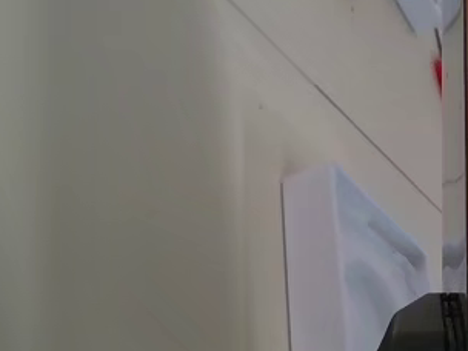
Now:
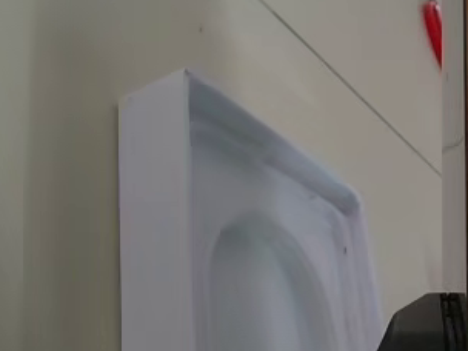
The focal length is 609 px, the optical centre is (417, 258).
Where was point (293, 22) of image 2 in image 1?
[330, 93]
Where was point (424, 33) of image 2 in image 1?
[436, 88]
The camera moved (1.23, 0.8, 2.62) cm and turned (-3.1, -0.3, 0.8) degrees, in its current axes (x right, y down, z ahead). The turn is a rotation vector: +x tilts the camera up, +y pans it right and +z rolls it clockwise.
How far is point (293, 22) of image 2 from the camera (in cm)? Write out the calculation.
Same point in image 1: (330, 93)
Lens distortion: small
Without the rotation = (330, 93) rotated by (3.1, 0.3, -0.8) degrees = (329, 58)
Disparity in x = 329 - 293 = 36 px
Pixels from centre = 329 - 417 = -88 px
Depth = (focal length * move right - pixels from centre * move ahead) / disparity = (609 * 1.23 - (-88) * 2.62) / 36 = (749.07 - (-230.56)) / 36 = 979.63 / 36 = 27.2 cm
